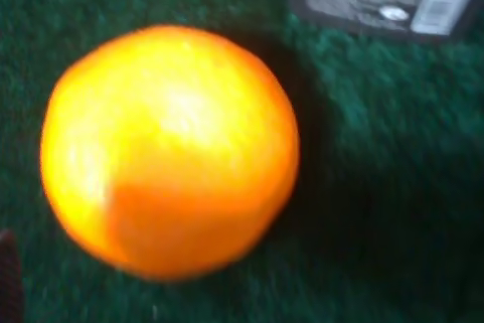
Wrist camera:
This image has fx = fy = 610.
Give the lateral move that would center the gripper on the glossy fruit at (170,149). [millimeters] 19 millimeters left
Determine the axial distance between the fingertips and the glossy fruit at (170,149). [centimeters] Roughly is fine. approximately 4 centimeters
